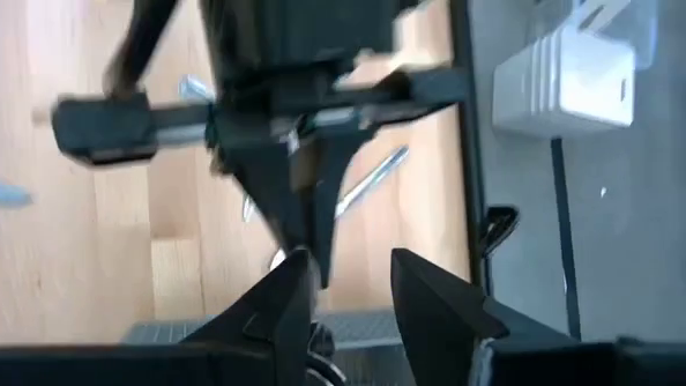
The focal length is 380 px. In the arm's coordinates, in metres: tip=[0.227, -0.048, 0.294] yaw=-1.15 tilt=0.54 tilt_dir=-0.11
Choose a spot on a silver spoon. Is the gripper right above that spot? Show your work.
Silver spoon: at (374, 178)
Where the gripper would land: (241, 249)
Error right in the image ≈ 0.155 m
Error up in the image ≈ 0.084 m
Image right, in the arm's axes = (cos(yaw), sin(yaw)) = (cos(-1.15), sin(-1.15)) = (0.408, -0.913)
Image up, in the arm's axes = (-sin(yaw), cos(yaw)) = (0.913, 0.408)
Move = error right × image right + error up × image up = 0.155 × (0.408, -0.913) + 0.084 × (0.913, 0.408) = (0.140, -0.107) m
Goal = tip + move = (0.227, -0.048) + (0.140, -0.107) = (0.367, -0.155) m
Distance to move = √(0.140² + (-0.107)²) = 0.176 m
Lined up (within 0.02 m)? 0.176 ≥ 0.02, so no
